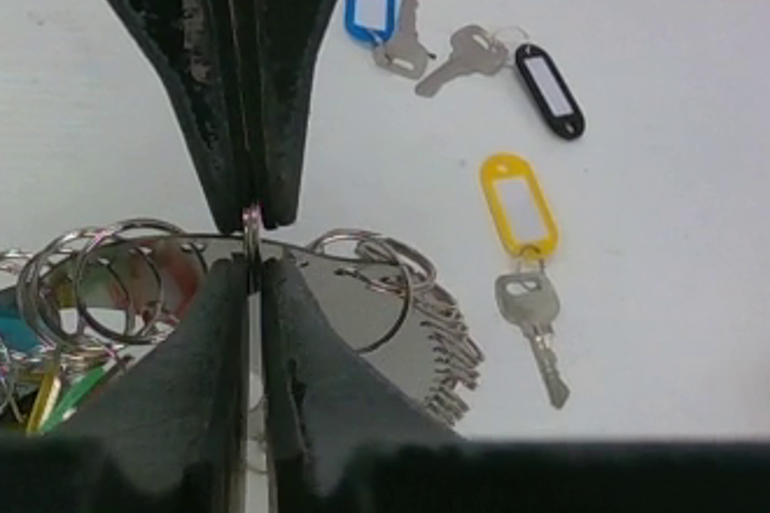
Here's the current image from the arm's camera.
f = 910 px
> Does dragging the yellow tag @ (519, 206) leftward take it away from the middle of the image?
No
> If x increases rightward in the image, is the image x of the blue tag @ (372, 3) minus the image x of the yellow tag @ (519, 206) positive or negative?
Negative
